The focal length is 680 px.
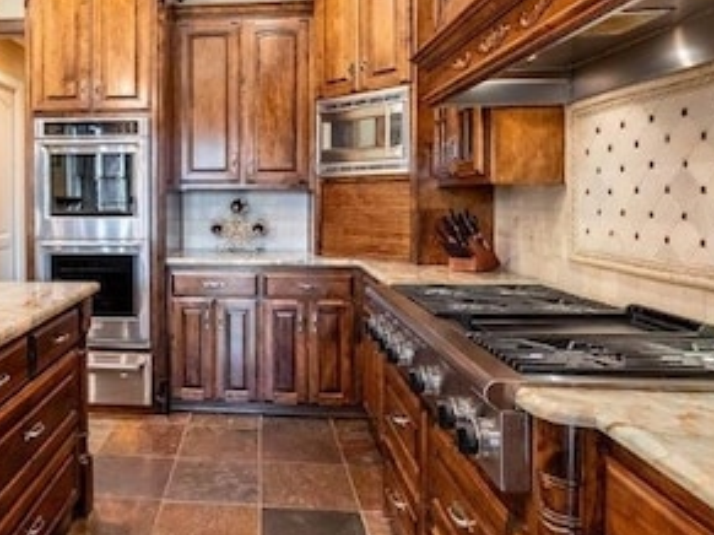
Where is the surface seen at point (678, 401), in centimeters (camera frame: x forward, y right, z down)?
(144, 56, 23)

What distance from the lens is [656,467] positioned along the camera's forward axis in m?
1.17

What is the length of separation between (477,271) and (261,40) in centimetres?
199

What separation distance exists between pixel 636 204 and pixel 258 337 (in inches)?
87.2

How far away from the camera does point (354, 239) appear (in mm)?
4306

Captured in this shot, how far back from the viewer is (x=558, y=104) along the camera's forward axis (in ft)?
9.82

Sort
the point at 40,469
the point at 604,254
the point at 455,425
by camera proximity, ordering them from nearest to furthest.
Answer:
the point at 455,425 → the point at 40,469 → the point at 604,254

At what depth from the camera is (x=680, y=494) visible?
115cm

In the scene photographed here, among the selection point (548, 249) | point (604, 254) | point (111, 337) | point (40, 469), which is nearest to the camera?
point (40, 469)

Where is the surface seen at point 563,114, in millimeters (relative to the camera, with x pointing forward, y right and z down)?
(3023, 802, -640)

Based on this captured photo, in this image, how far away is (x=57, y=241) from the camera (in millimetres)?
3790

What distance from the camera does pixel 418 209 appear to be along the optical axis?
392 cm

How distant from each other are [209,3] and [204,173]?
114cm

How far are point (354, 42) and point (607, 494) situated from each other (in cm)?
318

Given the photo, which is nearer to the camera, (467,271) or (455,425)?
(455,425)

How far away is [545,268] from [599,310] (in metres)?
0.79

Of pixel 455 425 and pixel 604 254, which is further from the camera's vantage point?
pixel 604 254

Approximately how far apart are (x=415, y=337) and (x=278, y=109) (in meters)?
2.48

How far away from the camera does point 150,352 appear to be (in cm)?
393

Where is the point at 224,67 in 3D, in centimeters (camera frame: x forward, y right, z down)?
(425, -86, -129)

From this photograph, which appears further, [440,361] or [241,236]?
[241,236]

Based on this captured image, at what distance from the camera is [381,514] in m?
3.01

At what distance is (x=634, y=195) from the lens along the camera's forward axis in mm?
2531
